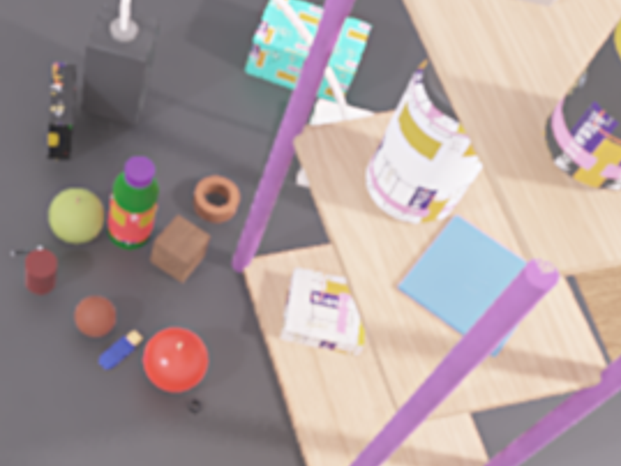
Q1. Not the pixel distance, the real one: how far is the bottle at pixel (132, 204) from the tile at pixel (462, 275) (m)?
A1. approximately 0.351 meters

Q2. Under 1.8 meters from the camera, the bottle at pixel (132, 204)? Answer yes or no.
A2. yes

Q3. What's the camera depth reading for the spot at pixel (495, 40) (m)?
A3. approximately 0.719 meters

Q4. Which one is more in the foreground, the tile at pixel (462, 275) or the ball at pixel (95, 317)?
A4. the tile

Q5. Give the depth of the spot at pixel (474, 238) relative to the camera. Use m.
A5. approximately 0.938 meters

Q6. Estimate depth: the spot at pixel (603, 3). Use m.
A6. approximately 0.757 meters

